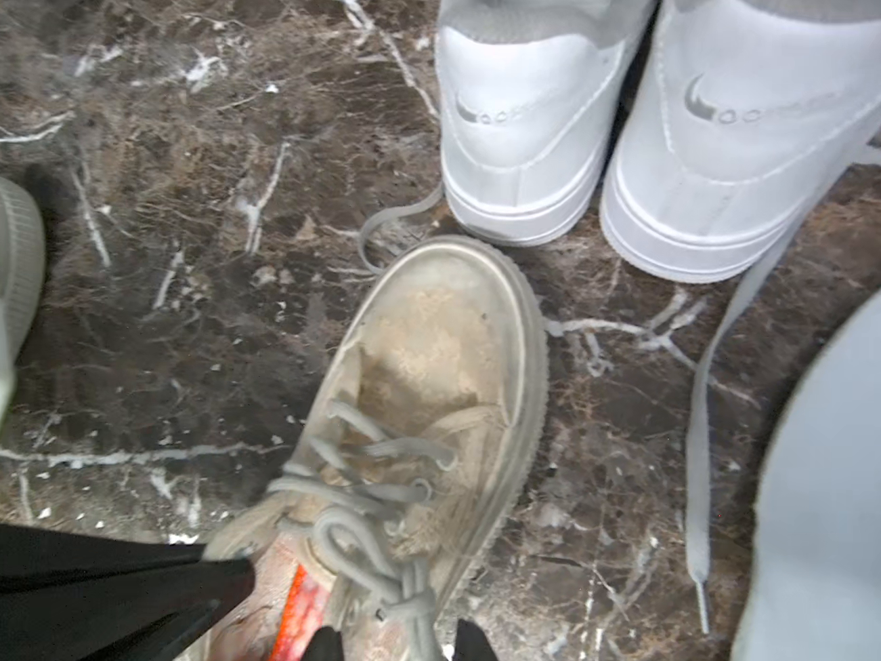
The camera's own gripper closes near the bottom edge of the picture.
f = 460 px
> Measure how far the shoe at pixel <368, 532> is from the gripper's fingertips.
about 53 mm
